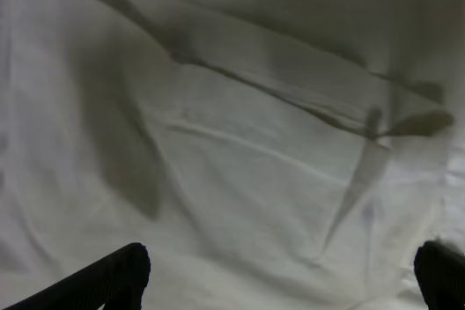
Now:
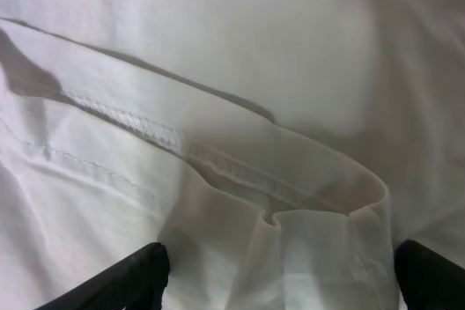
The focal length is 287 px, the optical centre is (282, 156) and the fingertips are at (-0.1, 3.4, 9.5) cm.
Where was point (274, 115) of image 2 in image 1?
[365, 62]
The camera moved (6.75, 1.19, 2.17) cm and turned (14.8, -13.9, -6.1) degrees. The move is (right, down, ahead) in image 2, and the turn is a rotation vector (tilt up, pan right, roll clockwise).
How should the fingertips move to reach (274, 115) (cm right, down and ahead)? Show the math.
In image 1: (365, 62)
Lens distortion: small
Without the rotation = (365, 62) rotated by (-14.8, 13.9, 6.1) degrees = (448, 147)
Parallax in x = 448 − 274 = 174 px
Pixels from centre = 448 − 282 = 166 px
Depth = (focal length × move right − pixels from centre × move ahead) / parallax = (287 × 6.75 − 166 × 2.17) / 174 = (1937.25 − 360.22) / 174 = 1577.03 / 174 = 9.1 cm
Right of the camera = (x − centre x) × depth / focal length = (274 − 282) × 9.1 / 287 = -0.3 cm
Down from the camera = (y − centre y) × depth / focal length = (115 − 156) × 9.1 / 287 = -1.3 cm
From the fingertips = (right, down, depth) − fingertips = (-0.3, -1.3, 9.1) − (-0.1, 3.4, 9.5) = (-0.2, -4.7, -0.4) cm
If I closed now, would that point be between the fingertips? no
